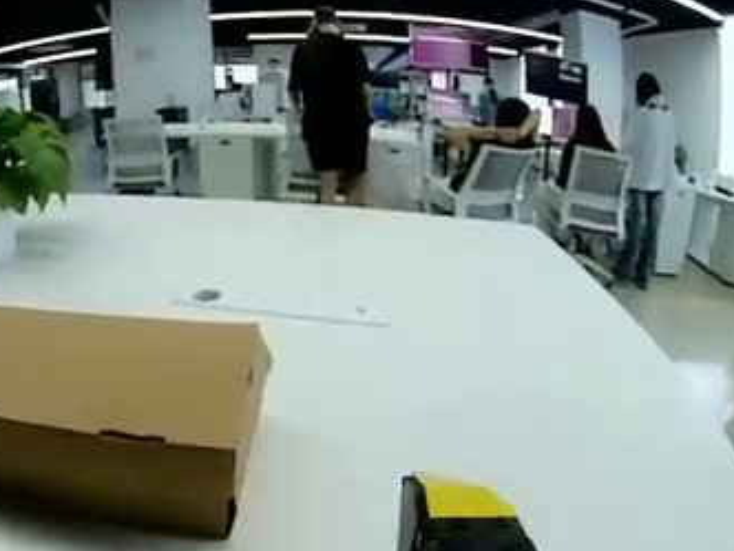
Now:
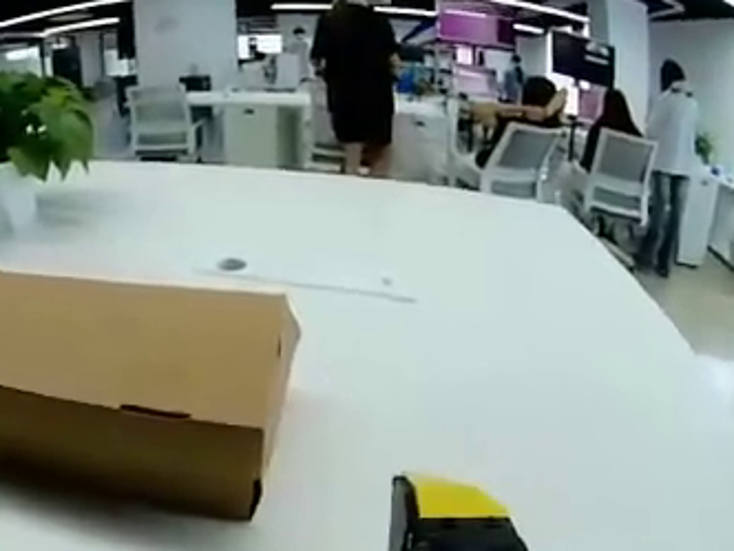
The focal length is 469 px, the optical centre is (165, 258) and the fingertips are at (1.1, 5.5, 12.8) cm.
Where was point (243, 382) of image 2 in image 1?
[216, 408]
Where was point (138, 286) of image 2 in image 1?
[114, 318]
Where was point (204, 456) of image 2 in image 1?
[179, 478]
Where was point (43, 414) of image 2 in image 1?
[25, 441]
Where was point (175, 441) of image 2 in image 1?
[151, 464]
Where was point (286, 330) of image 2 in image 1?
[258, 359]
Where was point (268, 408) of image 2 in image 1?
[241, 431]
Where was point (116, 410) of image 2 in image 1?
[94, 435]
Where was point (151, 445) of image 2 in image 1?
[128, 469]
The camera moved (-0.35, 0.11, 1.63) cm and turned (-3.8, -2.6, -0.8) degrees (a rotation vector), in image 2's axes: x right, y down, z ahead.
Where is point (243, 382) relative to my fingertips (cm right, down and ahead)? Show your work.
Same point in image 1: (216, 408)
Lens distortion: small
Corrected for the turn = (216, 408) rotated by (3.8, 2.6, 0.8) degrees = (235, 376)
Disparity in x = 235 - 243 = -8 px, too small to triangulate
Depth by eye ≈ 26.8 cm
Right of the camera ≈ 4.6 cm
Down from the camera ≈ 7.4 cm
Offset = (right, down, depth) - fingertips = (4.6, 7.4, 26.8) - (1.1, 5.5, 12.8) = (3.5, 1.9, 14.0) cm
Is that point where the fingertips would close? no
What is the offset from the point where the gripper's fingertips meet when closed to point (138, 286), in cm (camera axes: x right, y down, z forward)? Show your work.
Same point in image 1: (114, 318)
Lens distortion: small
Corrected for the turn = (114, 318) rotated by (3.8, 2.6, 0.8) degrees = (135, 286)
Disparity in x = 135 - 138 = -3 px, too small to triangulate
Depth by eye ≈ 39.2 cm
Right of the camera = (x - centre x) · depth / focal length = (138 - 165) · 39.2 / 469 = -2.3 cm
Down from the camera = (y - centre y) · depth / focal length = (286 - 258) · 39.2 / 469 = 2.3 cm
Offset = (right, down, depth) - fingertips = (-2.3, 2.3, 39.2) - (1.1, 5.5, 12.8) = (-3.4, -3.2, 26.4) cm
Is that point where the fingertips would close? no
